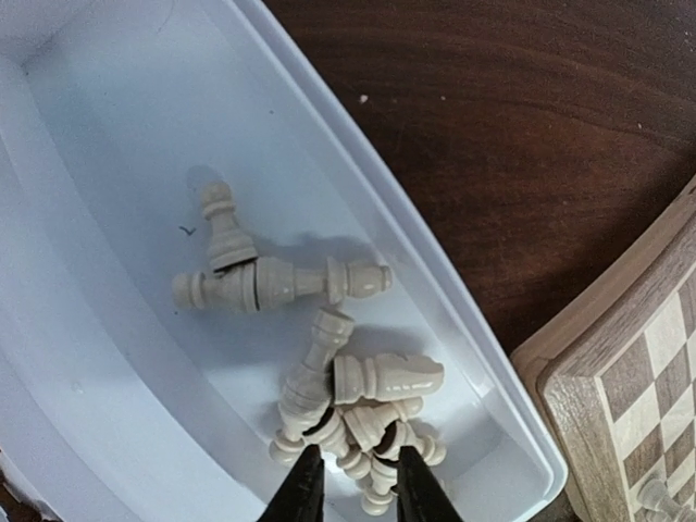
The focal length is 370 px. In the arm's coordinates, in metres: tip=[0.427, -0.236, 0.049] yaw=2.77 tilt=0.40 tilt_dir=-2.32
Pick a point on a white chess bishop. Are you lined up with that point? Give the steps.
White chess bishop: at (385, 377)
Where the gripper would land: (350, 423)
Error right in the image ≈ 0.011 m
Error up in the image ≈ 0.017 m
Image right, in the arm's axes = (cos(yaw), sin(yaw)) = (cos(2.77), sin(2.77)) = (-0.932, 0.363)
Image up, in the arm's axes = (-sin(yaw), cos(yaw)) = (-0.363, -0.932)
Move = error right × image right + error up × image up = 0.011 × (-0.932, 0.363) + 0.017 × (-0.363, -0.932) = (-0.016, -0.012) m
New position = tip + move = (0.427, -0.236) + (-0.016, -0.012) = (0.411, -0.248) m
Distance to move = √((-0.016)² + (-0.012)²) = 0.02000 m
Lined up (within 0.02 m)? 0.02000 ≥ 0.02, so no
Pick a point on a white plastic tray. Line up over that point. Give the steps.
White plastic tray: at (138, 413)
Where the gripper would land: (350, 423)
Error right in the image ≈ -0.081 m
Error up in the image ≈ -0.002 m
Image right, in the arm's axes = (cos(yaw), sin(yaw)) = (cos(2.77), sin(2.77)) = (-0.932, 0.363)
Image up, in the arm's axes = (-sin(yaw), cos(yaw)) = (-0.363, -0.932)
Move = error right × image right + error up × image up = -0.081 × (-0.932, 0.363) + (-0.002) × (-0.363, -0.932) = (0.076, -0.028) m
New position = tip + move = (0.427, -0.236) + (0.076, -0.028) = (0.503, -0.264) m
Distance to move = √(0.076² + (-0.028)²) = 0.081 m
Lined up to begin with (within 0.02 m)? 0.081 ≥ 0.02, so no
